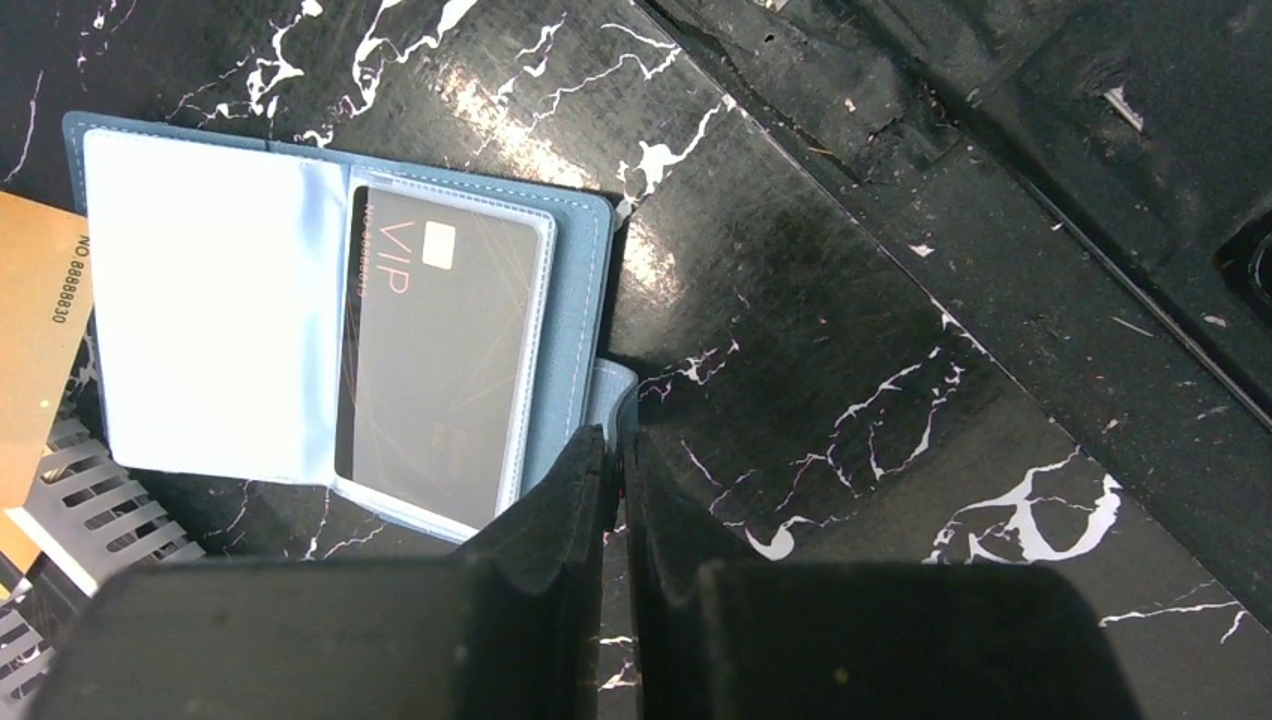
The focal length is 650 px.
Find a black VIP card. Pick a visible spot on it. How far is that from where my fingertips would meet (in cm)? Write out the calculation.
Where the fingertips would meet: pixel (613, 443), depth ≈ 14.9 cm
Black VIP card: pixel (443, 261), depth ≈ 16.7 cm
Forward = object depth - fingertip depth = 16.7 - 14.9 = 1.8 cm
Right of the fingertips ≈ -4.4 cm
Down from the fingertips ≈ -4.5 cm
Distance = √(forward² + right² + down²) = √(1.8² + (-4.4)² + (-4.5)²) = 6.5 cm
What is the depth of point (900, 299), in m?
0.157
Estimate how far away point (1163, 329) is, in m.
0.162
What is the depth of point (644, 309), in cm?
17.2
